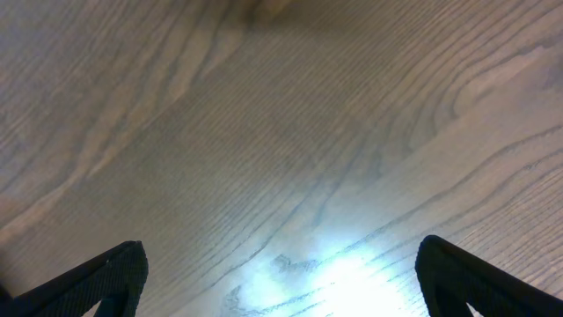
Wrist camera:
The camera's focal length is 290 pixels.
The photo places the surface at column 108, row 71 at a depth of 27 centimetres.
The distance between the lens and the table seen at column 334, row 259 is 28 centimetres.
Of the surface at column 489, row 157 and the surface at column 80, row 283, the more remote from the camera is the surface at column 489, row 157.
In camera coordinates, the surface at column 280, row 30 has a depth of 26 centimetres.
